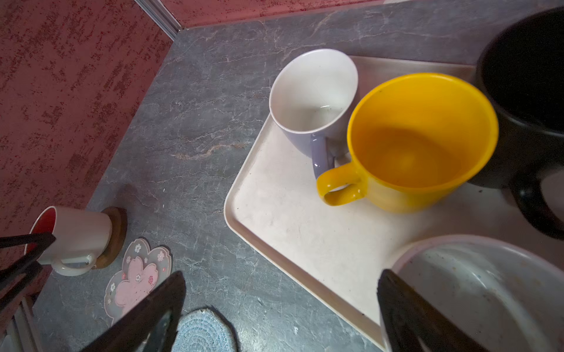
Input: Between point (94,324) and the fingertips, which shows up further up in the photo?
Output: The fingertips
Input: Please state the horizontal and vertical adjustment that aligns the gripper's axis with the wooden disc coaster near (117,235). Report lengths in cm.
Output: Left: 29.5 centimeters / down: 17.8 centimeters
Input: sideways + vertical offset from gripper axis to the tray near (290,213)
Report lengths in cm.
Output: Right: 1.7 centimeters / down: 7.0 centimeters
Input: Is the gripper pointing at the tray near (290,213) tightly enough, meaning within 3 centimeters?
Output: No
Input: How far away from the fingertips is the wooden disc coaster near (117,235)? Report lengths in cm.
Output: 40.8 centimeters
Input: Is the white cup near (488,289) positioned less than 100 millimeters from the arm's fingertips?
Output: No
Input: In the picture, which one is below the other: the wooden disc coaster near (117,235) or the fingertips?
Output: The fingertips
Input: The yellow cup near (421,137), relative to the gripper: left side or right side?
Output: Right
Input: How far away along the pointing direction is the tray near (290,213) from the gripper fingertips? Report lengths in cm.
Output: 13.8 centimeters
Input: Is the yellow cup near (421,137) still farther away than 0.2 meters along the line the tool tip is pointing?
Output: No
